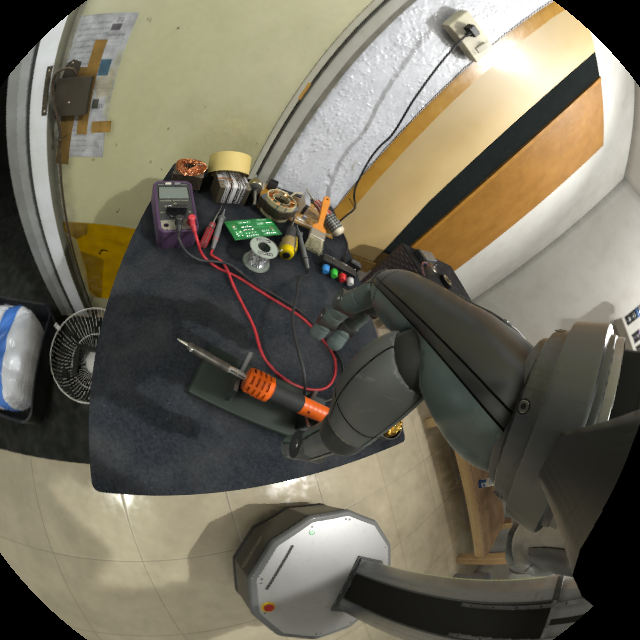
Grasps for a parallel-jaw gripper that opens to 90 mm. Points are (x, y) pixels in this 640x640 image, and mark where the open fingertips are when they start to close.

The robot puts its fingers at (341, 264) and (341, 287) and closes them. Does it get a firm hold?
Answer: Yes

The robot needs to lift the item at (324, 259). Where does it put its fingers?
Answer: [[315, 258], [352, 289]]

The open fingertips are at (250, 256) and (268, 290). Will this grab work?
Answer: No

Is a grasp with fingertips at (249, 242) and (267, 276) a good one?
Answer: Yes

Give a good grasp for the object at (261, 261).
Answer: [[239, 249], [276, 268]]

